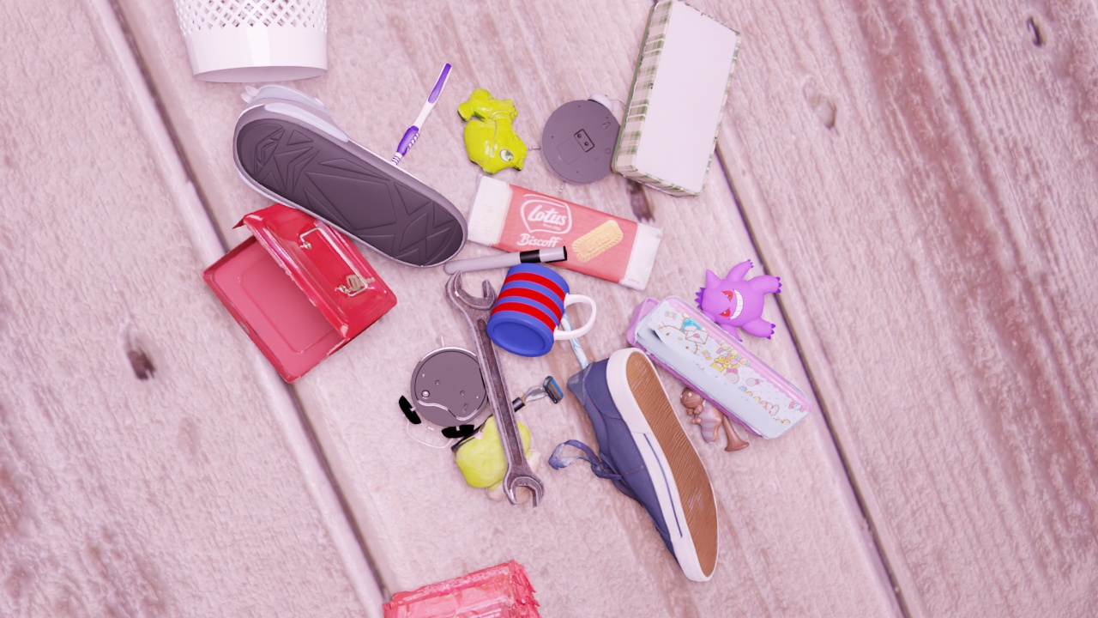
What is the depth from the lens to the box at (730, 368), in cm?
89.9
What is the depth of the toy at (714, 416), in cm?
94.4
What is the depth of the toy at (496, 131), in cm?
89.9
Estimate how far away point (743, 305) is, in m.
0.911
